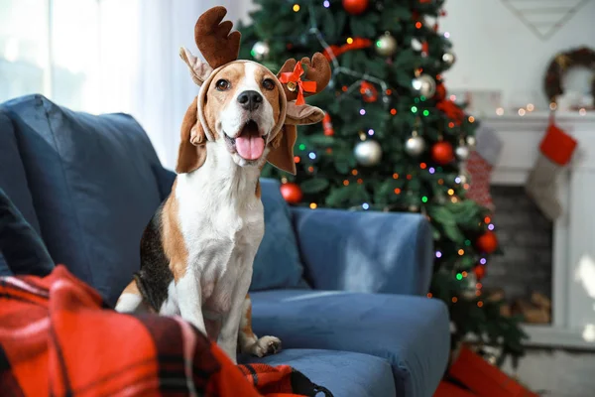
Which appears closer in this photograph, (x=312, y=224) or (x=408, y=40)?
(x=312, y=224)

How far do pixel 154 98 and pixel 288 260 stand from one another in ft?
3.16

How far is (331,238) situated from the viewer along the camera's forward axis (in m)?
2.41

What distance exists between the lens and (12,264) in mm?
1070

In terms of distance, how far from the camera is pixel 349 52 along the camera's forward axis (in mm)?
2961

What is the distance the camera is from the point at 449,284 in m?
2.88

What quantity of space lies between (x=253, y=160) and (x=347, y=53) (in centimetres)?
179

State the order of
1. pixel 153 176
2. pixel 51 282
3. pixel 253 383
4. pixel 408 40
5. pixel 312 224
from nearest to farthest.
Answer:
pixel 51 282 < pixel 253 383 < pixel 153 176 < pixel 312 224 < pixel 408 40

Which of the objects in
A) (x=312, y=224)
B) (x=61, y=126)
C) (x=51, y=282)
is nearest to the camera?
(x=51, y=282)

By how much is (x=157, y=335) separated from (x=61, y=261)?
3.10 feet

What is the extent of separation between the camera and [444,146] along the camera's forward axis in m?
2.99

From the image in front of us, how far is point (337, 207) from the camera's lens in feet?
9.71

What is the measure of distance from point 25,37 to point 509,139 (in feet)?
9.63

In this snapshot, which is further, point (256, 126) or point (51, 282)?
point (256, 126)

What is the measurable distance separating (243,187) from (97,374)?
691 millimetres

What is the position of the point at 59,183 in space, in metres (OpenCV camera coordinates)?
(-0.55, -0.04, 1.60)

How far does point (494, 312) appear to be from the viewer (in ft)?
10.2

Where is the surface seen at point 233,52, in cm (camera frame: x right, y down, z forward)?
(-13, -29, 138)

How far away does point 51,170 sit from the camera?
160cm

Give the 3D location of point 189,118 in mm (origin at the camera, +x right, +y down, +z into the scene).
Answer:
(-211, -157, 1375)

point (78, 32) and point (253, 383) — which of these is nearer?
point (253, 383)

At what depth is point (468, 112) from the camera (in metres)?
4.19

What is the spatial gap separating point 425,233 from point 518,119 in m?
2.15
